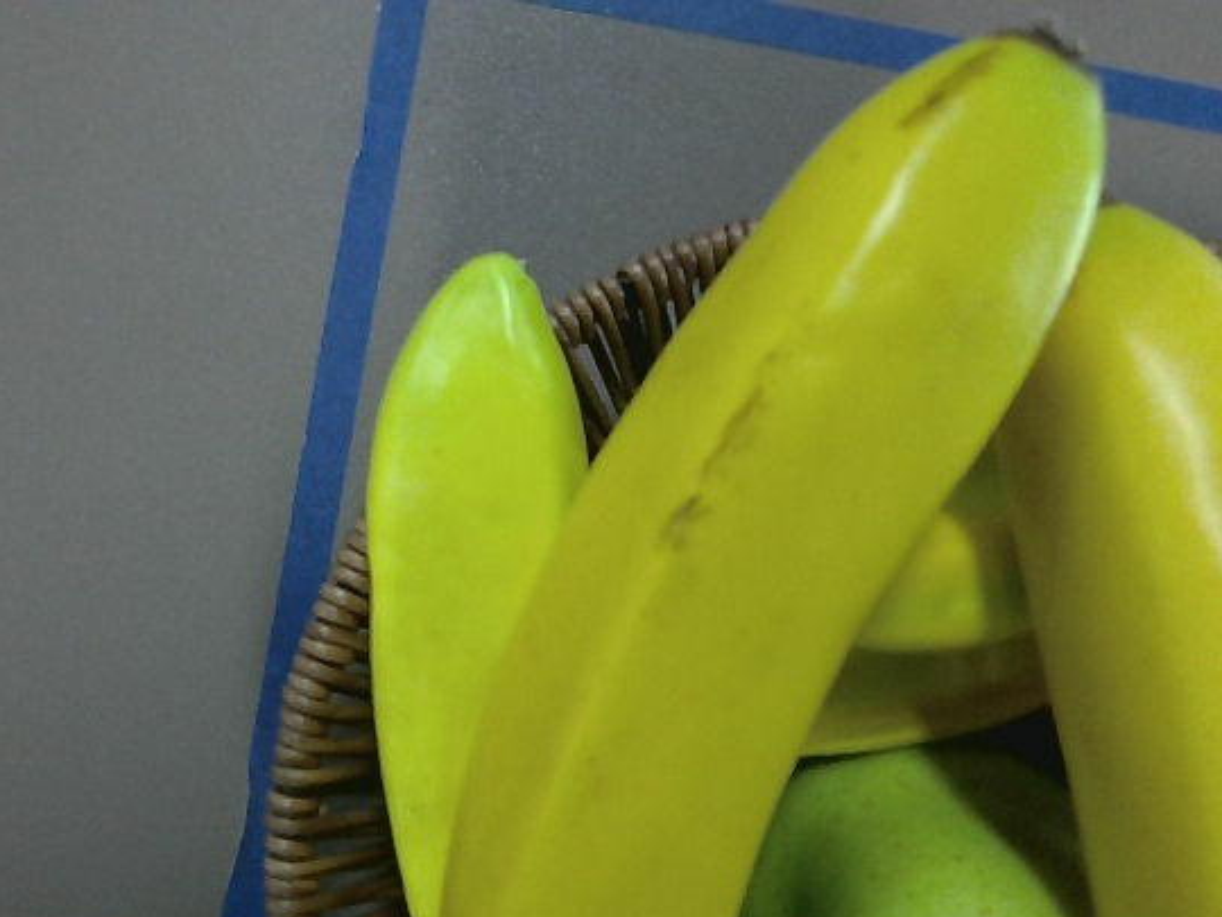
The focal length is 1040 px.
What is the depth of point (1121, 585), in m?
0.121
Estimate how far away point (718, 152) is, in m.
0.234
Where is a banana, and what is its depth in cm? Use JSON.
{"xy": [858, 349], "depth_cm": 11.3}
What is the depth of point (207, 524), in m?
0.228
